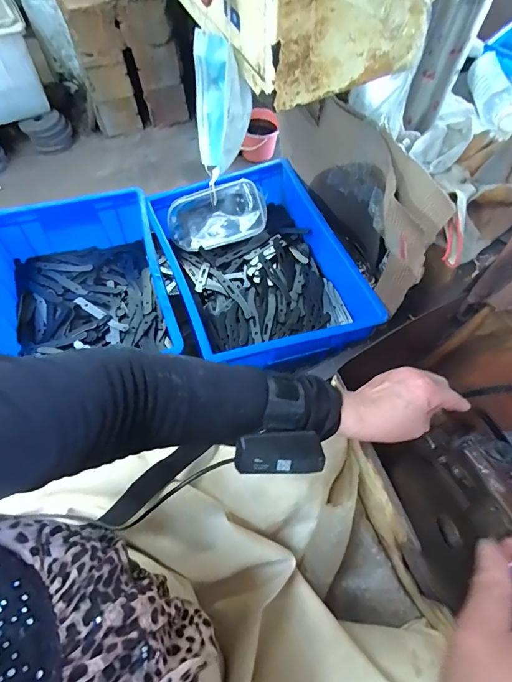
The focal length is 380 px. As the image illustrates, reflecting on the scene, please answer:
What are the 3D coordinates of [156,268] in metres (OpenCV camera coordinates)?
(-0.167, -0.122, 0.634)

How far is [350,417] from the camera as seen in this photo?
14.25 inches

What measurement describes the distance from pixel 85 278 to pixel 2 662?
0.666 meters

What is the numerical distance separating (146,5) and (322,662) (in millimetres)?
2144

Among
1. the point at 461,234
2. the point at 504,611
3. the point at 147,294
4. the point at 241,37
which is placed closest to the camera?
the point at 504,611

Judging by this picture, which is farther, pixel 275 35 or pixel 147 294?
pixel 147 294

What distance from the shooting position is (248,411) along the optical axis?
31.9 centimetres

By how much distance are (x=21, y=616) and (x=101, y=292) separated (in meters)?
0.610

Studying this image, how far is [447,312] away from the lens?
574 millimetres

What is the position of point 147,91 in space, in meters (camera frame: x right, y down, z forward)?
(-0.531, -1.221, 1.845)

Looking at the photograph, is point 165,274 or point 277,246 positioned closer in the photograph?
point 277,246

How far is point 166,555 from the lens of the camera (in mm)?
374

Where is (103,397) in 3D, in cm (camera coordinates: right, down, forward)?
(-10.3, 3.8, 25.5)

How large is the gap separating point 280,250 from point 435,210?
1.119 feet

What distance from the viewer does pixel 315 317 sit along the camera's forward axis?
682mm

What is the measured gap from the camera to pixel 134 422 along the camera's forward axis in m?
0.272

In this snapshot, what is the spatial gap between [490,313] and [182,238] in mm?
555

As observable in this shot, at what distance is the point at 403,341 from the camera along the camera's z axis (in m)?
0.608

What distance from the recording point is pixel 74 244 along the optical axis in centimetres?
79.2

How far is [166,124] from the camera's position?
77.79 inches

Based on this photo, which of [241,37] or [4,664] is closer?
[4,664]

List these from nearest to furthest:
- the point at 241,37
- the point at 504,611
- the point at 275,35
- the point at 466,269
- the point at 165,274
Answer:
the point at 504,611, the point at 275,35, the point at 241,37, the point at 466,269, the point at 165,274

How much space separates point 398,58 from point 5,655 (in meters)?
0.599
